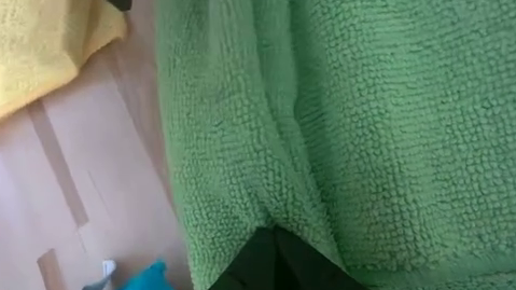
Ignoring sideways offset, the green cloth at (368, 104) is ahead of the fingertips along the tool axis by 6 mm.
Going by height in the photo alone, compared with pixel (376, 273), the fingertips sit higher.
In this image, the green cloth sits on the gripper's right.
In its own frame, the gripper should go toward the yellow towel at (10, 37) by 121 mm to the left and 62 mm up.
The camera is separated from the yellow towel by 171 mm.
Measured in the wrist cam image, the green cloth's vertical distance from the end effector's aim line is 41 mm up.
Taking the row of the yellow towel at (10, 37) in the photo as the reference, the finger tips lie below it.
